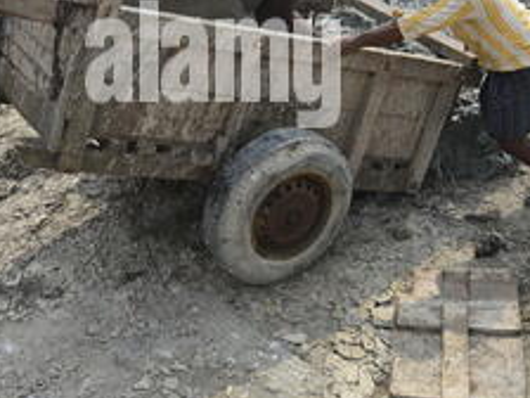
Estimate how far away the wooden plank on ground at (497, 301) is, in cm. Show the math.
Edge pixels: (495, 268), (495, 334)
True span ≈ 26.9 cm
Apparent span = 334 - 268 = 66 px
Focal length ≈ 870 px
Depth = focal length * true span / apparent span = 870 * 26.9 / 66 = 354.6 cm
